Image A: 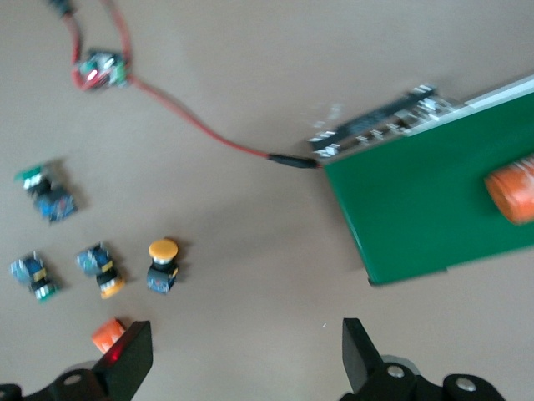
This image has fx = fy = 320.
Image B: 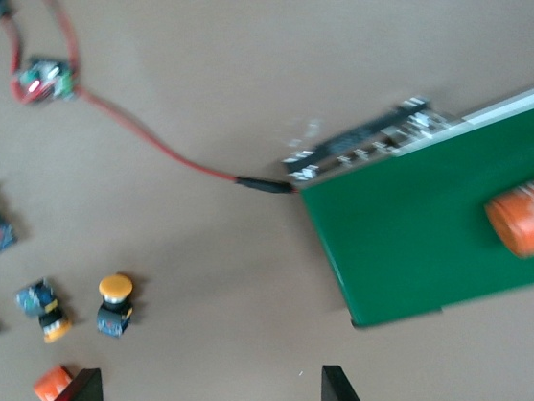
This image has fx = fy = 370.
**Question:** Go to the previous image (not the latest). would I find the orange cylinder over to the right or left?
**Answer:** Right.

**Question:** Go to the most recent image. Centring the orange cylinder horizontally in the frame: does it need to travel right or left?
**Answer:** Left.

